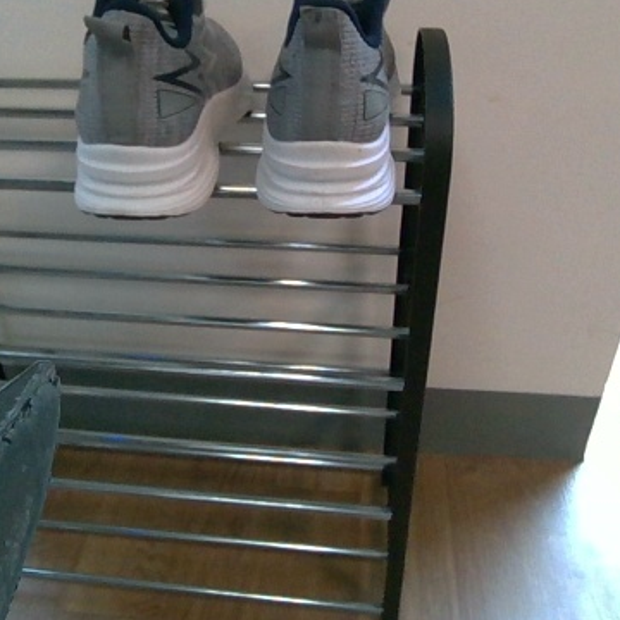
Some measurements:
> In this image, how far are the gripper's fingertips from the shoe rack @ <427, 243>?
about 13.9 inches
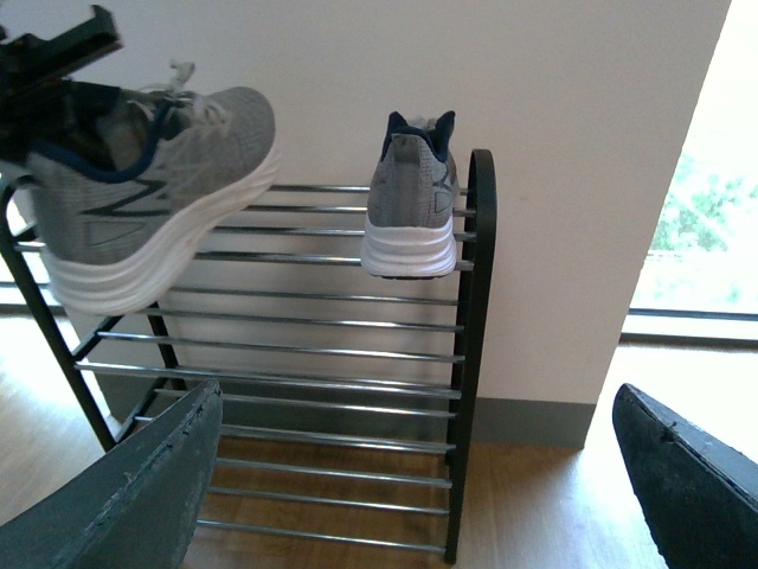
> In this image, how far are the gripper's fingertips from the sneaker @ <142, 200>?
about 10.7 inches
